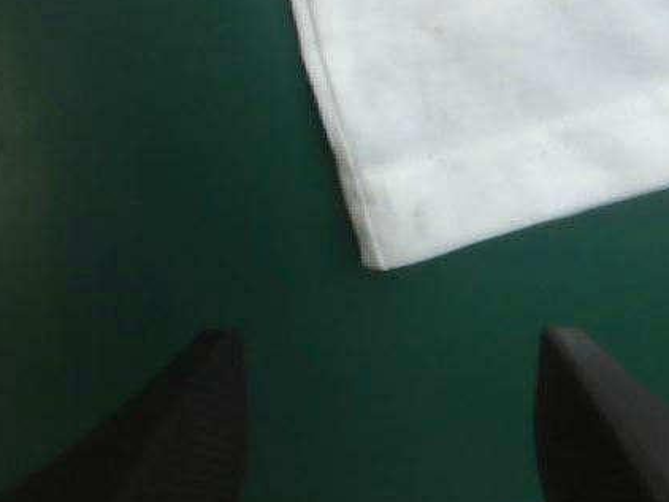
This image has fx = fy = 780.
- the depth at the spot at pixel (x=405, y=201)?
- 6.5 in
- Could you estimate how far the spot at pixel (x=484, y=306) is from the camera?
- 7.1 in
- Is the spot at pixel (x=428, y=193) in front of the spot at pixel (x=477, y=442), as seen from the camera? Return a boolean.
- true
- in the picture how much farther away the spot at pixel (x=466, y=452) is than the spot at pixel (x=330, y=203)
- 1.1 in
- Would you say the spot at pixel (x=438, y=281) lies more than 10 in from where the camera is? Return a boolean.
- false
